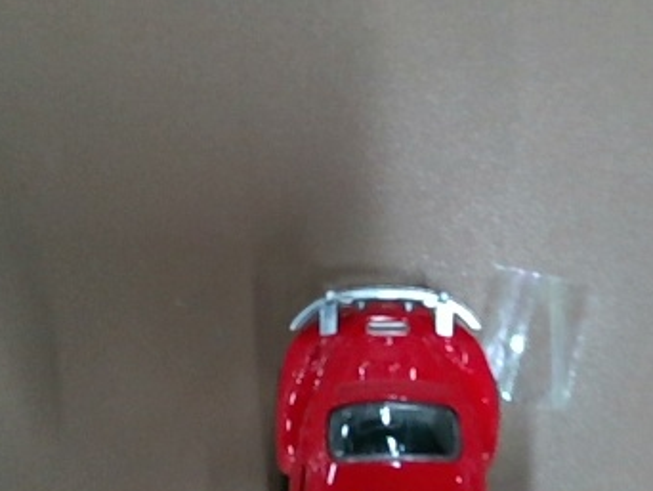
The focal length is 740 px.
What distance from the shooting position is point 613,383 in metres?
0.170

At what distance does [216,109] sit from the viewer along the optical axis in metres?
0.166

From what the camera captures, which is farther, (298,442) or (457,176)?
(457,176)

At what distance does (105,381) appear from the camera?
0.547ft

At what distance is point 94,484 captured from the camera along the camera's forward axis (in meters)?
0.167

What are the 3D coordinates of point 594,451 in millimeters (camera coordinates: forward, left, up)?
(170, -63, -48)

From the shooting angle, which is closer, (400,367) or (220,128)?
(400,367)

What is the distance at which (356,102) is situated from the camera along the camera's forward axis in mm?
167

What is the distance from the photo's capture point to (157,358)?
16.7cm

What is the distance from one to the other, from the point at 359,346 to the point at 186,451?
51 millimetres

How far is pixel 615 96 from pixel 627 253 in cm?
3.6

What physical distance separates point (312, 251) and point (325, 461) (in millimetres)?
50

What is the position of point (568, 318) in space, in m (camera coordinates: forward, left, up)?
(0.169, -0.056, -0.017)

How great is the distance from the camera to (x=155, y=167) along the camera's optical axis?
0.545 feet

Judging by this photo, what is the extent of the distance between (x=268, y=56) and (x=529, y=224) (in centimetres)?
7.0

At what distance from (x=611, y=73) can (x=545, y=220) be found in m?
0.036

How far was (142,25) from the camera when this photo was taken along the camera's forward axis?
165mm

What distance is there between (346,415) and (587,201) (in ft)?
0.247

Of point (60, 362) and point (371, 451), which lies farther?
point (60, 362)

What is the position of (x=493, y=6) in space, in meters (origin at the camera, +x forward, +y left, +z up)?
(0.167, -0.037, 0.053)

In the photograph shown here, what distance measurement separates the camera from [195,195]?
0.166 meters
